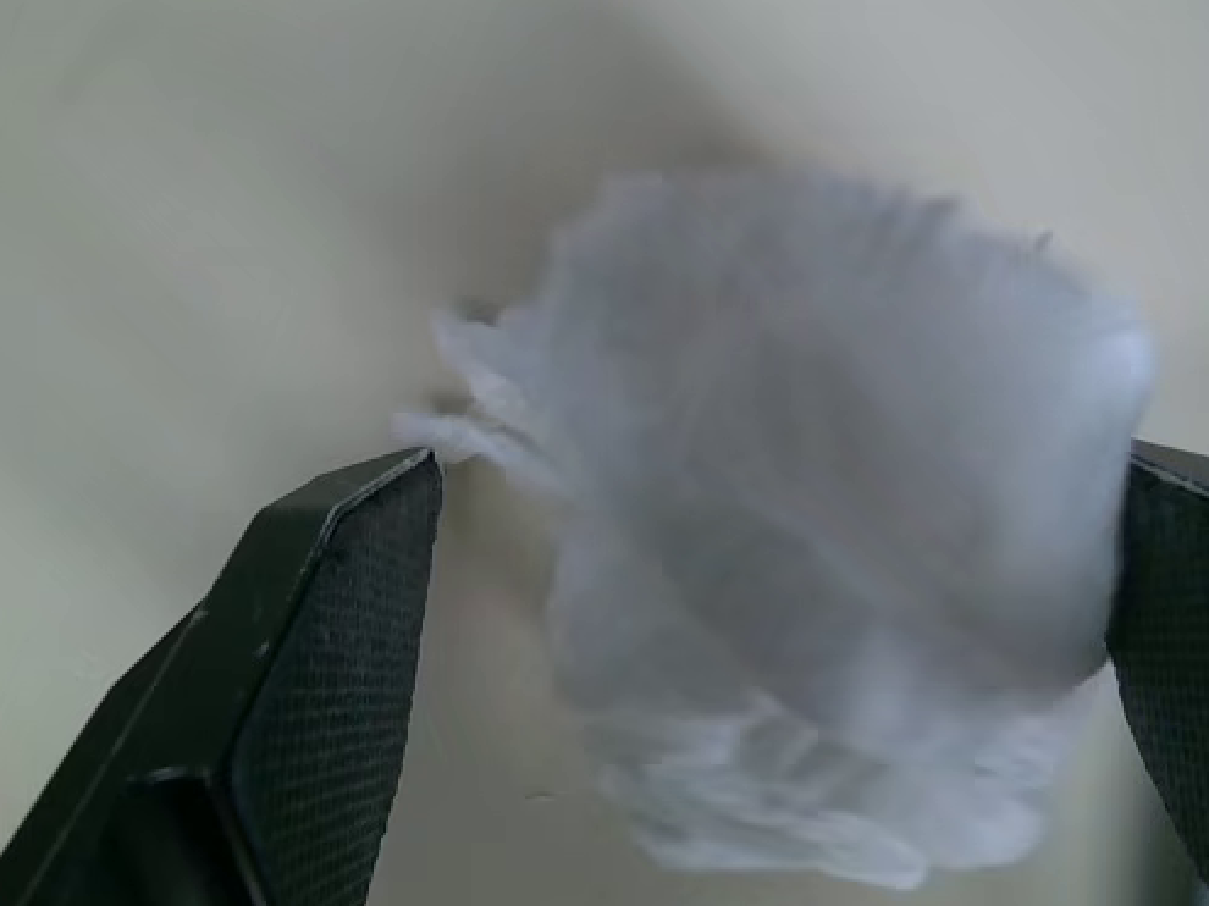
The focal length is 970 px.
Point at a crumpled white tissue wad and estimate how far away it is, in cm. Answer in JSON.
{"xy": [821, 560], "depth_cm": 8.0}
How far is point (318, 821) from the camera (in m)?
0.067
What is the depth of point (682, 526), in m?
0.084
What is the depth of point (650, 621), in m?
0.085
